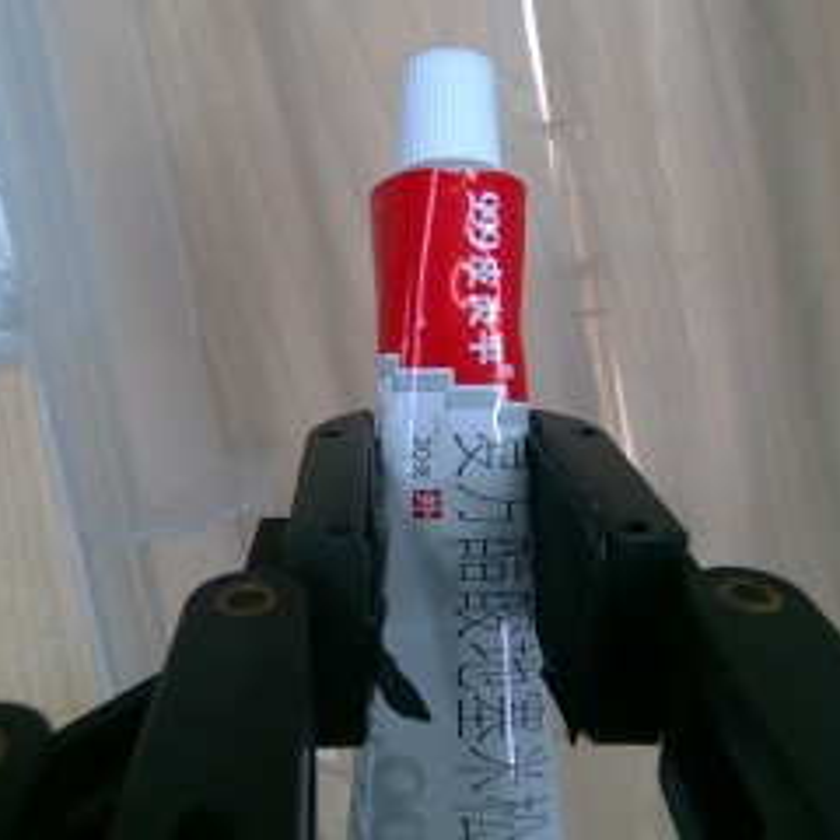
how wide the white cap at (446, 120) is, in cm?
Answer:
1.3cm
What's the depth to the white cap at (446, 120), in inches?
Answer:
4.2in
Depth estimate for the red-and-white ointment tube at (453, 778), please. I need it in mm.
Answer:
90mm
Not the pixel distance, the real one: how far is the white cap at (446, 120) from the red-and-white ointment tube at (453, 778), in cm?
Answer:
8.6cm
